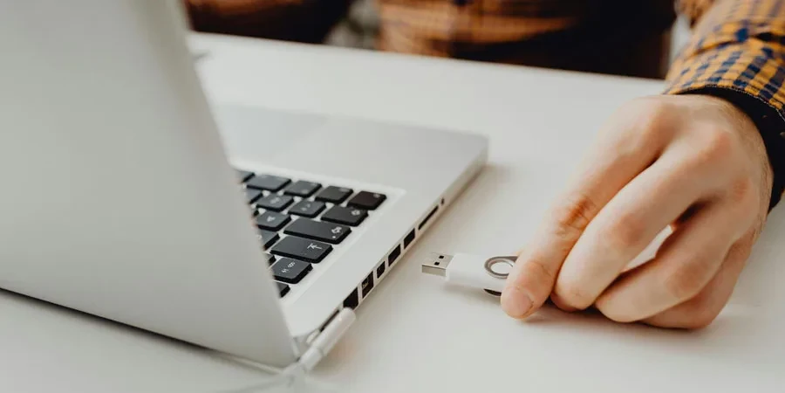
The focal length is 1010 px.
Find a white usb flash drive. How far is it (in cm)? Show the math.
Location: (502, 266)
Opposite edges: (422, 272), (658, 249)
Apparent size = √((658 − 422)² + (272 − 249)²) = 237 px
True size ≈ 5.7 cm
Depth = focal length × true size / apparent size = 1010 × 5.7 / 237 = 24.3 cm
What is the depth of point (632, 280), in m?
0.224
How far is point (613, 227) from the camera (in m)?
0.221
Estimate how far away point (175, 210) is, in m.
0.192
